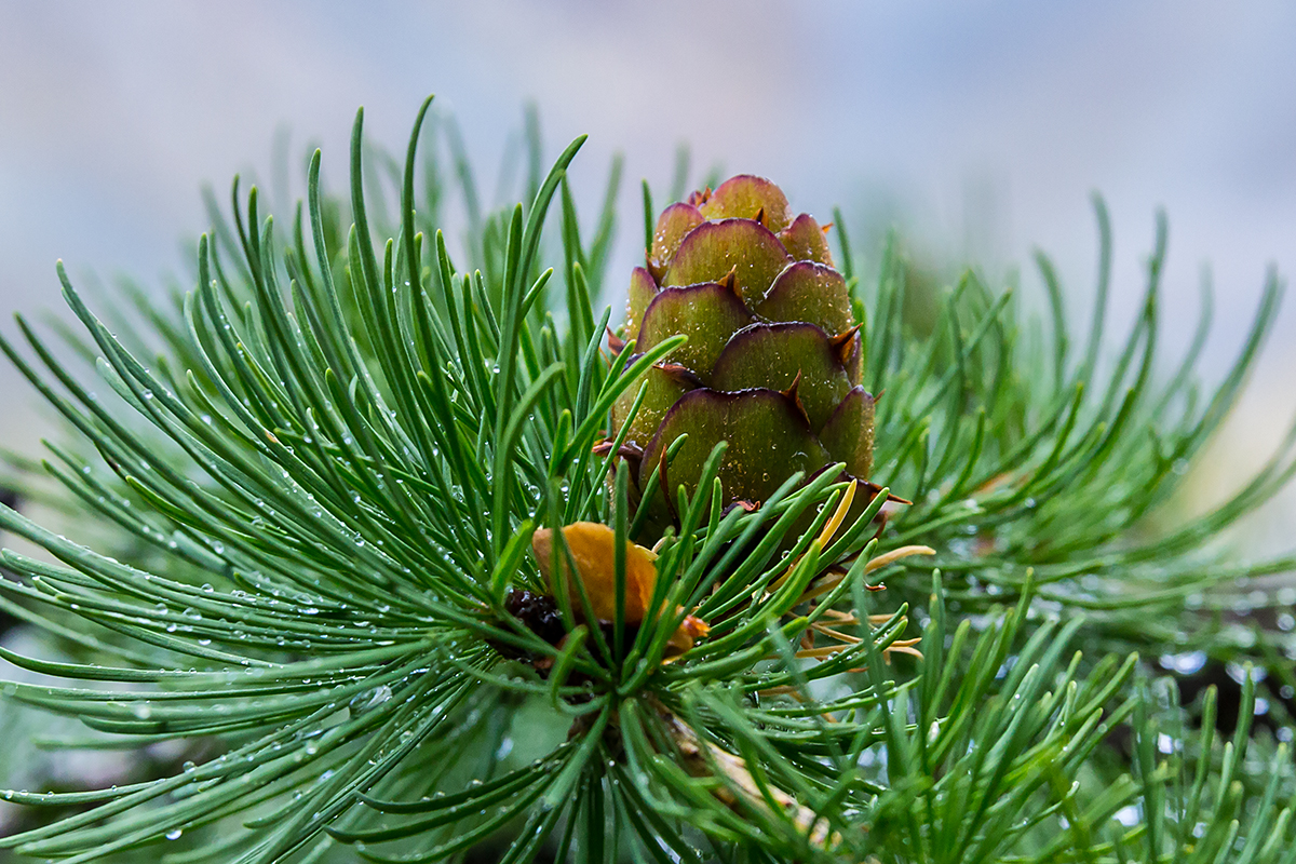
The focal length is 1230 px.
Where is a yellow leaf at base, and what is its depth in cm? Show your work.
Location: (604, 577)
Edge pixels: (539, 528), (700, 637)
Size in pixels = sqrt((700 - 539)**2 + (637 - 528)**2) = 194 px
Physical size ~ 1.4 cm
Distance from the camera = focal length * physical size / size in pixels = 1230 * 1.4 / 194 = 8.9 cm
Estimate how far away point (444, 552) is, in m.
0.093
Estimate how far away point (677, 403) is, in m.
0.095
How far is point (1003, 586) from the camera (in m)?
0.131
